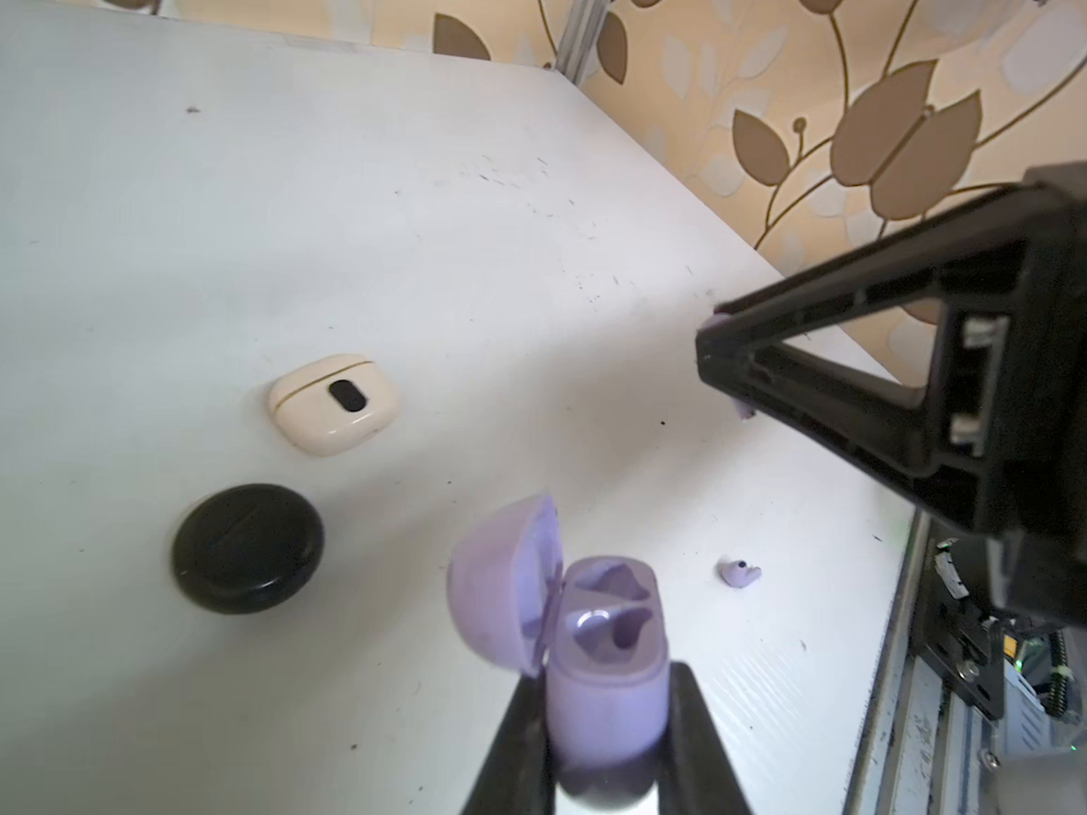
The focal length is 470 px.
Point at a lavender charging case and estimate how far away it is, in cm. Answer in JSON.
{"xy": [611, 702], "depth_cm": 6.8}
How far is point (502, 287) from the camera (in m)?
0.366
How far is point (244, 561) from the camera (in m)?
0.179
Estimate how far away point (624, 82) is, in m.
0.728
